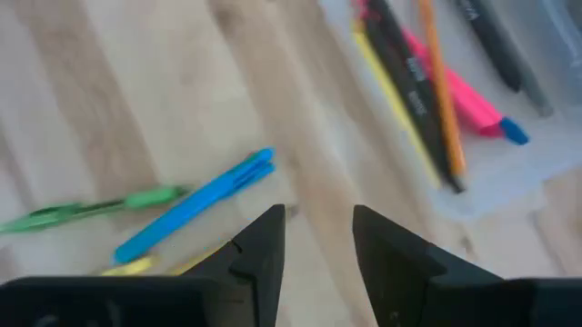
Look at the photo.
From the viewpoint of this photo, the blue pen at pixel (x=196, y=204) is 21.0 centimetres away.
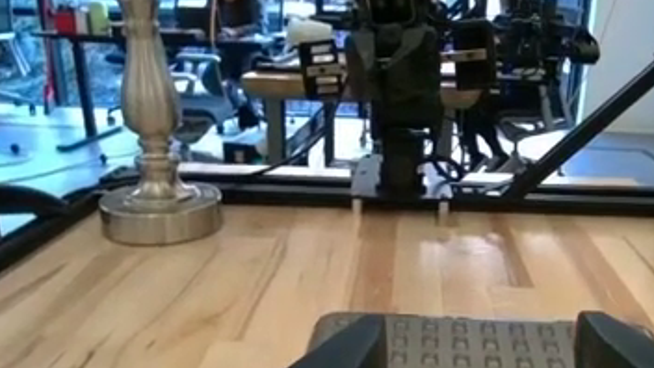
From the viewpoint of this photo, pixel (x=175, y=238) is 65.9 centimetres away.
